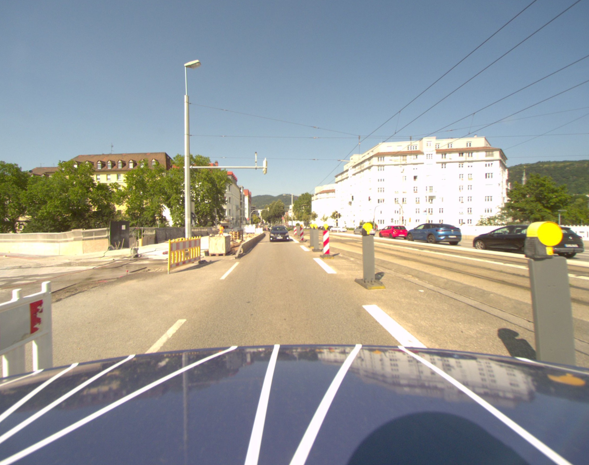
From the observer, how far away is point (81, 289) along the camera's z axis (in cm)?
671

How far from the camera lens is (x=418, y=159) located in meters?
63.6

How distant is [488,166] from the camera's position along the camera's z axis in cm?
6210

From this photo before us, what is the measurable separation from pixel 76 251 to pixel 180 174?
33.6m

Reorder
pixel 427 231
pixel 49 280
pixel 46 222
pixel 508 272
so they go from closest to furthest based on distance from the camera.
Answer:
pixel 508 272 → pixel 49 280 → pixel 427 231 → pixel 46 222

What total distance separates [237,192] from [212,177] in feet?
108

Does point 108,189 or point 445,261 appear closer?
point 445,261

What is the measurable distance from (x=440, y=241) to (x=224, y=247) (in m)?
14.8

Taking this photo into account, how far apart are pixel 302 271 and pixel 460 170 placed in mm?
69702

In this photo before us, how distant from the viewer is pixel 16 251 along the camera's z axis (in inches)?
764

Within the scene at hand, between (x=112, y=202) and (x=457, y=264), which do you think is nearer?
(x=457, y=264)

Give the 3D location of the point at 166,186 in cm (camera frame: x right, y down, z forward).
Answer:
(-2381, -842, 4257)

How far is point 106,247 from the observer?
1629cm

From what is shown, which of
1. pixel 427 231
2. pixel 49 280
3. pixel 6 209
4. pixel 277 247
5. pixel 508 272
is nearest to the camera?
pixel 508 272

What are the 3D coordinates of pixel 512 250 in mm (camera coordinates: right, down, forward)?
(10296, 816, 12340)

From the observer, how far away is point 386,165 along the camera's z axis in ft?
212

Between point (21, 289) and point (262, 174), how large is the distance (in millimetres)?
12107

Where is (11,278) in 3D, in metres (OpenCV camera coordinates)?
(-10.90, 1.78, 8.55)

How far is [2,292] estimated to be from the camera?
6678mm

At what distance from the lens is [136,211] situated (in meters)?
49.5

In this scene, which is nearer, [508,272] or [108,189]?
[508,272]

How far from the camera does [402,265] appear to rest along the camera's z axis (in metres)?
8.79

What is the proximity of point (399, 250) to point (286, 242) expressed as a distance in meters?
10.1
